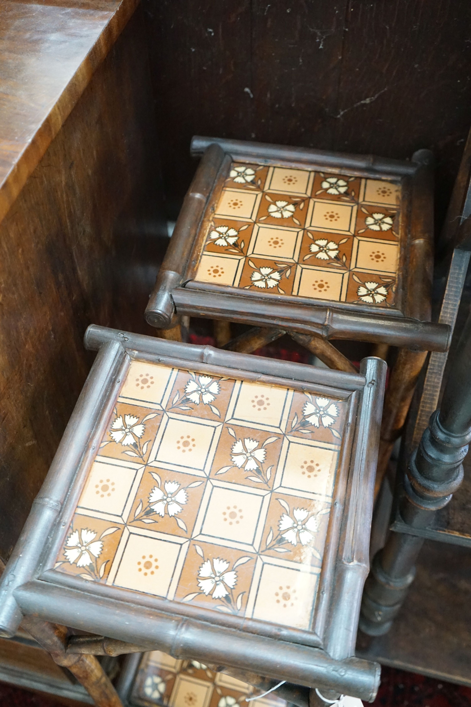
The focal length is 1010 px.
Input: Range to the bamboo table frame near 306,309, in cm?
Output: 91.6
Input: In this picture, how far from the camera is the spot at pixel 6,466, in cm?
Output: 87.4
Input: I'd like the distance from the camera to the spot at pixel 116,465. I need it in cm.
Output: 84.3
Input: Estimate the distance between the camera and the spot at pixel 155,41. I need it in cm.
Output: 106.5
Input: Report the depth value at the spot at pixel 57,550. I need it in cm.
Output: 80.0
